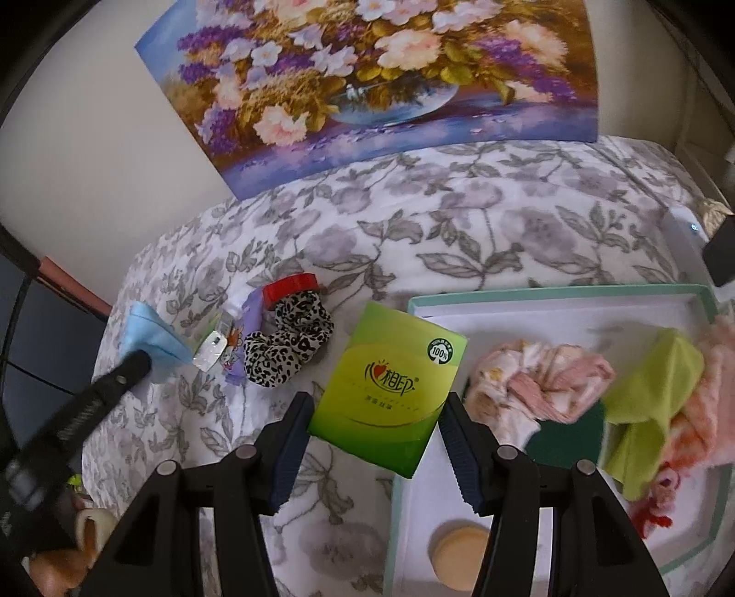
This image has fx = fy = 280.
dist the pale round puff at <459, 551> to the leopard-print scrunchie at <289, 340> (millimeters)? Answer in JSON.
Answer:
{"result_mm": 212}
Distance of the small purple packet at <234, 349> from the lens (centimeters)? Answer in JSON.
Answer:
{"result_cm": 24.2}
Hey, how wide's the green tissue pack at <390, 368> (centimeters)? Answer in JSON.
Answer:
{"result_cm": 4.5}
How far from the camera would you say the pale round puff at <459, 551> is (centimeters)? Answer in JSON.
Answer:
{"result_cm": 13.8}
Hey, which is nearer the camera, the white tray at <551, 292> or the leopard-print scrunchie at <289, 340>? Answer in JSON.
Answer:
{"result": "white tray"}
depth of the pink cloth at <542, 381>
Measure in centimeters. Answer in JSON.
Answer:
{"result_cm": 13.0}
